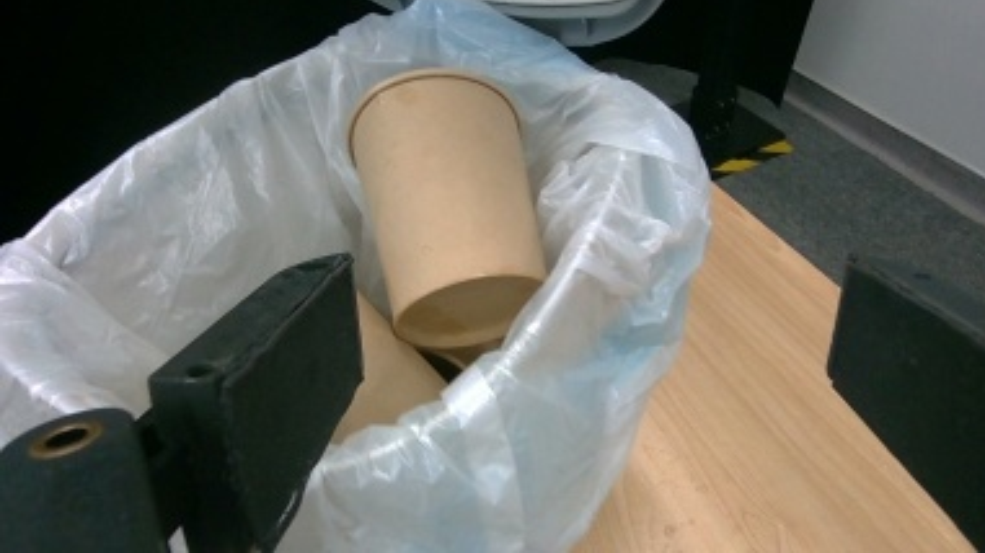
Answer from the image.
Input: Is the top cup's width bigger than 4 cm?
Output: yes
Input: Could you tell me how long the top cup is in the real world (cm)?
Output: 9.6 cm
